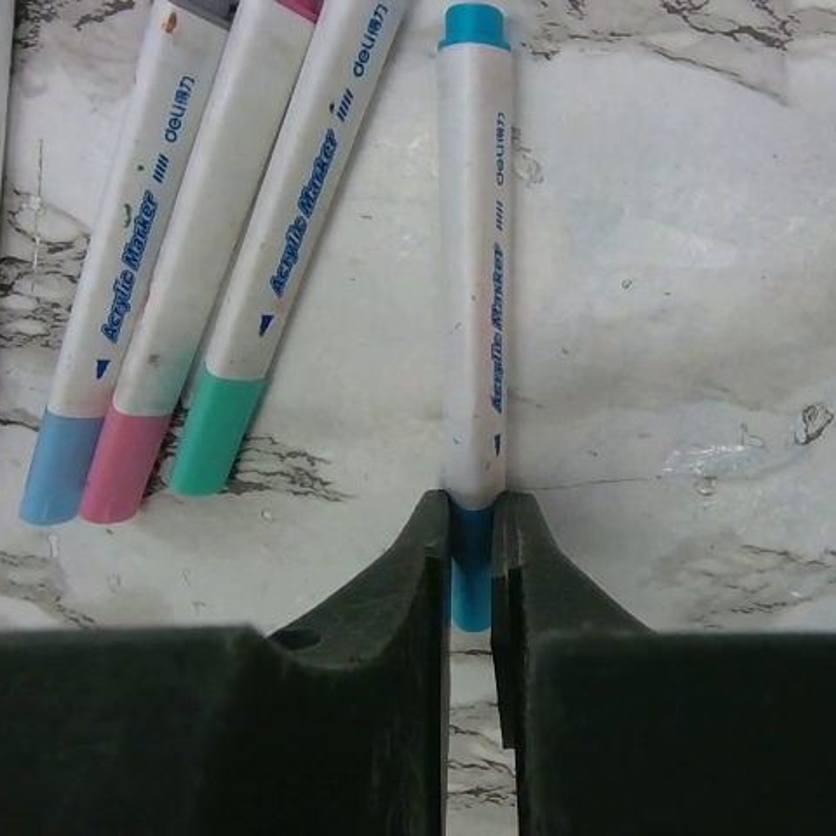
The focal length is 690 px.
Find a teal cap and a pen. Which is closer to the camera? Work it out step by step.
Teal cap: at (223, 404), depth ≈ 14.2 cm
Pen: at (270, 35), depth ≈ 11.9 cm
Depths: 11.9 < 14.2
Answer: pen
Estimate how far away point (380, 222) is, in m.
0.136
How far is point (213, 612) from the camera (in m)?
0.170
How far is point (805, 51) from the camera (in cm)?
11.8
